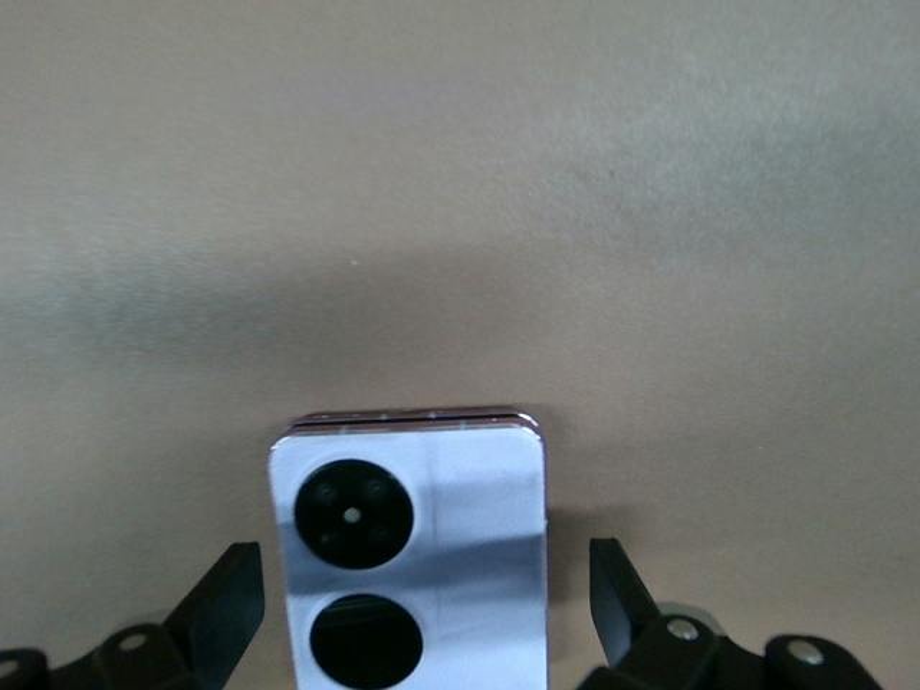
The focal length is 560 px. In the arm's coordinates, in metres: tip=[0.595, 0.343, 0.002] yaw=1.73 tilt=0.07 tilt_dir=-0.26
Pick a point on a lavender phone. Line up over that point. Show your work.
Lavender phone: at (410, 554)
Spot straight below the gripper: (426, 549)
Error right in the picture ≈ -0.004 m
Error up in the picture ≈ 0.008 m
Picture right, in the arm's axes = (cos(yaw), sin(yaw)) = (cos(1.73), sin(1.73)) = (-0.159, 0.987)
Picture up, in the arm's axes = (-sin(yaw), cos(yaw)) = (-0.987, -0.159)
Move = error right × picture right + error up × picture up = -0.004 × (-0.159, 0.987) + 0.008 × (-0.987, -0.159) = (-0.007, -0.005) m
New position = tip + move = (0.595, 0.343) + (-0.007, -0.005) = (0.588, 0.338) m
Length of the move = √((-0.007)² + (-0.005)²) = 0.009 m
Lined up to begin with (within 0.02 m)? 0.009 < 0.02, so yes
